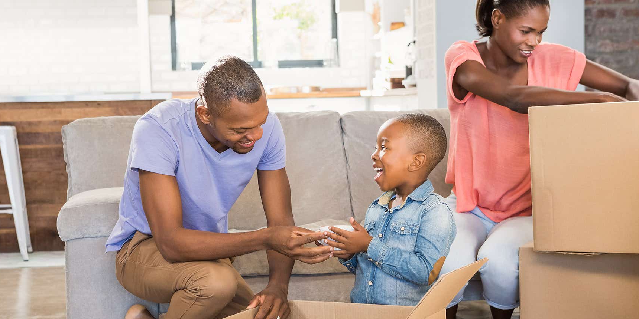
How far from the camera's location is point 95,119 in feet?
8.40

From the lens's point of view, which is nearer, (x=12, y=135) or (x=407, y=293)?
(x=407, y=293)

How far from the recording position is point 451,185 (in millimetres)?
2532

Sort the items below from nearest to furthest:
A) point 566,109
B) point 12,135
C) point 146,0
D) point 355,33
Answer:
point 566,109 → point 12,135 → point 146,0 → point 355,33

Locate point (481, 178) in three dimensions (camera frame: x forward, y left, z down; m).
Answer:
(2.02, -0.47, 0.06)

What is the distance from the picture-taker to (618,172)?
150 cm

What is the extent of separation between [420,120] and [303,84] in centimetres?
502

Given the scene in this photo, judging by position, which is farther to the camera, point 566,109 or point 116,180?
point 116,180

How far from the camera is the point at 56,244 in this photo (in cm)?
447

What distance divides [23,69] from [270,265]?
16.8 ft

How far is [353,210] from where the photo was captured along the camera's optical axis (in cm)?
263

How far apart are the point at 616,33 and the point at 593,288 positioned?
99.1 inches

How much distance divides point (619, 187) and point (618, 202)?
3cm

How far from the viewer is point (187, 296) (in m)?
1.62

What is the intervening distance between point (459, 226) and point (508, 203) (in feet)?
0.54

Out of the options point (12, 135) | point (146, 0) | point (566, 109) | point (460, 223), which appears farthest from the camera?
point (146, 0)

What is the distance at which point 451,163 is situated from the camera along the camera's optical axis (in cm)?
213

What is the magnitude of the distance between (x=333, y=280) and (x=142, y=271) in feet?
2.32

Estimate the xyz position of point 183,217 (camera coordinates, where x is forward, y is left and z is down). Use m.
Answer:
(1.76, 0.35, 0.15)

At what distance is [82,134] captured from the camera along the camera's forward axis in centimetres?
251

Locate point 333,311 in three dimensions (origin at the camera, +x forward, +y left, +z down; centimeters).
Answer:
(143, -3, 31)

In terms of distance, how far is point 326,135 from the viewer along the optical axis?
2684 mm

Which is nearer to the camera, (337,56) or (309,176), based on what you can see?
(309,176)
